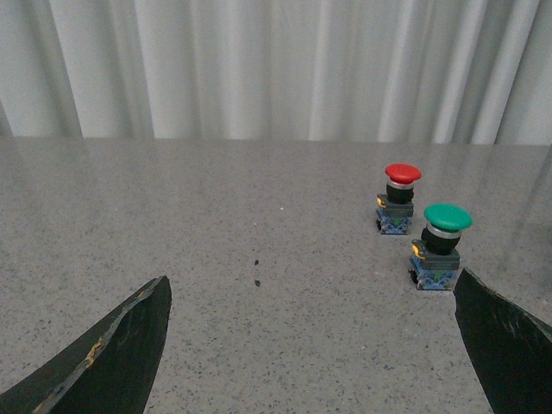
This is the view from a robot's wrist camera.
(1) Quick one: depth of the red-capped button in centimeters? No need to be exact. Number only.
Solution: 38
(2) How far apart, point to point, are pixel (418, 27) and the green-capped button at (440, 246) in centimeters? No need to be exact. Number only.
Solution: 49
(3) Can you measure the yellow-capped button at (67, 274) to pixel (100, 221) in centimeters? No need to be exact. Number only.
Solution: yellow-capped button not visible
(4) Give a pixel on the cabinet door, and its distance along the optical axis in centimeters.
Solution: no cabinet door visible
